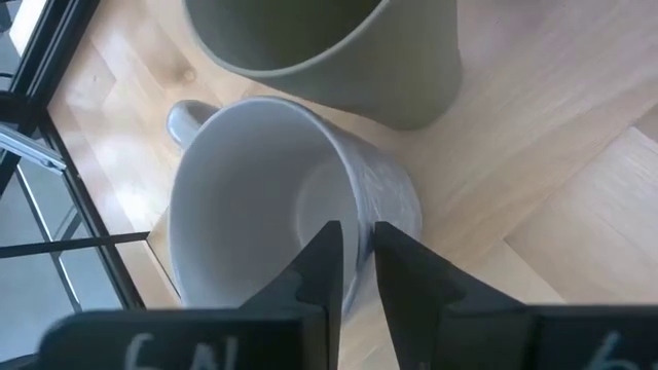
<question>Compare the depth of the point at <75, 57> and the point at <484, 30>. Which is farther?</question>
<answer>The point at <75, 57> is farther.</answer>
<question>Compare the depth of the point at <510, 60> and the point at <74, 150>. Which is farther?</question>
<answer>The point at <74, 150> is farther.</answer>
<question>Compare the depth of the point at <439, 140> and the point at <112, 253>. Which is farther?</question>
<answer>The point at <112, 253> is farther.</answer>
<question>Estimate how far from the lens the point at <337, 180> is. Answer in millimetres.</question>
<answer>Depth: 179 millimetres.</answer>
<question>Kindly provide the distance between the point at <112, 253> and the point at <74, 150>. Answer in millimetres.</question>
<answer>approx 164 millimetres</answer>
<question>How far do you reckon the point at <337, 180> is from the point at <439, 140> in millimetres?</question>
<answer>The distance is about 63 millimetres.</answer>
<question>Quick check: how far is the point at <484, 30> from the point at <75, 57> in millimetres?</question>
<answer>They're about 525 millimetres apart.</answer>
